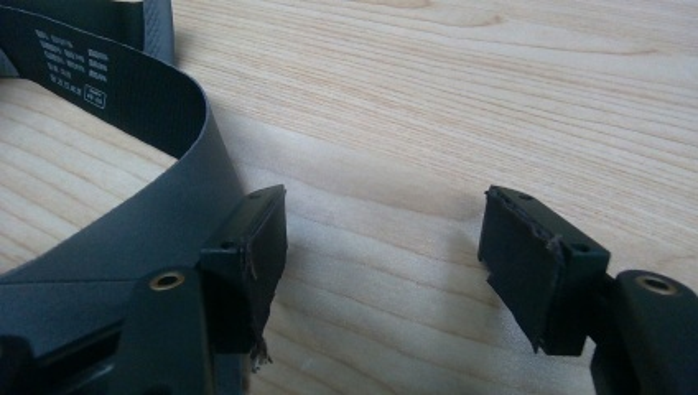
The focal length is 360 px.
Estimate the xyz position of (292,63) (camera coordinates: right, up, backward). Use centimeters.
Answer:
(-2.4, 5.6, -15.0)

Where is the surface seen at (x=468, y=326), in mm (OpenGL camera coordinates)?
(33, -36, -98)

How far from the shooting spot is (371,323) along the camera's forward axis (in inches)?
3.88

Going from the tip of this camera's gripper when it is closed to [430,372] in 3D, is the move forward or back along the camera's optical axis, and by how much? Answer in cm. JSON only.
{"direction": "back", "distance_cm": 2.0}

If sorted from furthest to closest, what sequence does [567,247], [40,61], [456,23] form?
[456,23]
[40,61]
[567,247]

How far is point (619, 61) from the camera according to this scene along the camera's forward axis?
151 millimetres

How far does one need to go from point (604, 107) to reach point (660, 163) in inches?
1.11

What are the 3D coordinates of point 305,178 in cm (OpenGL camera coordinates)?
(-1.5, 0.6, -12.2)

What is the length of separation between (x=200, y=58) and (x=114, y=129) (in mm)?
46

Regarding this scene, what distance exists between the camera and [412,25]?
16.2cm

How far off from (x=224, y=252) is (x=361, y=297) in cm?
5.1

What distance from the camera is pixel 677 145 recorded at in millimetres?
129

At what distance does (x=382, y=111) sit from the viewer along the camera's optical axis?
137mm

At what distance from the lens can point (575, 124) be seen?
0.13m

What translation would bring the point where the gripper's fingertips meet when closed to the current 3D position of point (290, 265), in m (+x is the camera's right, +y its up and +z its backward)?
(-0.026, -0.014, 0.005)

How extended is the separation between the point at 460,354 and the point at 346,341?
30mm

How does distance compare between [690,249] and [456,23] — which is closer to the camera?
[690,249]

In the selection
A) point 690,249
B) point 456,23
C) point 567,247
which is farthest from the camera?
point 456,23

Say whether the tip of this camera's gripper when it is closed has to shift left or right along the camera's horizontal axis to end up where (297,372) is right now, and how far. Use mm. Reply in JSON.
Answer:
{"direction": "left", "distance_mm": 22}

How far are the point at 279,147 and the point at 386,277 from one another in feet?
0.20

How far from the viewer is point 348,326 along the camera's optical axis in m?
0.10

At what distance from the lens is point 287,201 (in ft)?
0.39

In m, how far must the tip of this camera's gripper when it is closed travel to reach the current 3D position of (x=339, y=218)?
0.01

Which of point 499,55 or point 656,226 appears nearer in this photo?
point 656,226

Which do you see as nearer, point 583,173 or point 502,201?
point 502,201

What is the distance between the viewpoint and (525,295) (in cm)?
7.4
